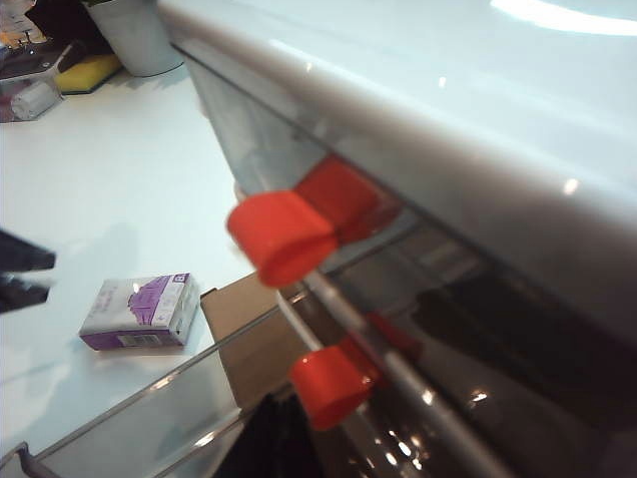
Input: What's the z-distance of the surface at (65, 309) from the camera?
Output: 0.406 m
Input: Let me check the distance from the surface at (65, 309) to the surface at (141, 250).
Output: 0.083 m
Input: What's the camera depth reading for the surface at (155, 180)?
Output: 0.545 m
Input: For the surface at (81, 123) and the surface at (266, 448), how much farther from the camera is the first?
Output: 0.639 m
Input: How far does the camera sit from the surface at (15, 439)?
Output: 0.315 m
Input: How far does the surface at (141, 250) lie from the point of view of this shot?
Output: 0.448 m
